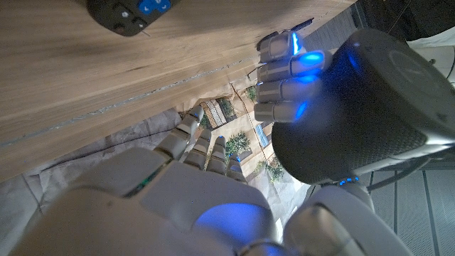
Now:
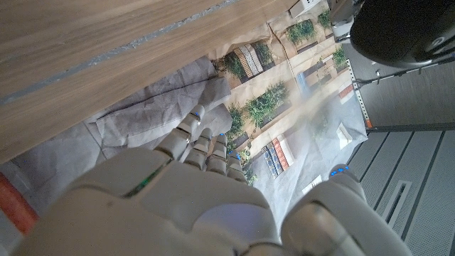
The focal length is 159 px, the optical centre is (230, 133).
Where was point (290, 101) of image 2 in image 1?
[250, 148]
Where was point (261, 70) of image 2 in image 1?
[224, 121]
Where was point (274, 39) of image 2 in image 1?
[235, 96]
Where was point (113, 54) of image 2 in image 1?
[78, 119]
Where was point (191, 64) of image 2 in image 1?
[159, 115]
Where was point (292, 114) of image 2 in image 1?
[252, 160]
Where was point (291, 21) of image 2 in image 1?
[249, 83]
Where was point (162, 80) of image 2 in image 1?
[126, 129]
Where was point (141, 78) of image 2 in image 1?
[103, 130]
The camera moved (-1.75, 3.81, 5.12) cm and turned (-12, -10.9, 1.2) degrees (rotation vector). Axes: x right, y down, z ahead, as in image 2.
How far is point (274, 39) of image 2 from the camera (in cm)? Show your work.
In image 1: (235, 96)
Lens distortion: small, but non-square pixels can throw off triangulation
Depth: about 70.7 cm
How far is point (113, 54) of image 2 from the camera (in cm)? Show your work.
In image 1: (78, 119)
Lens distortion: small, but non-square pixels can throw off triangulation
Depth: about 25.3 cm
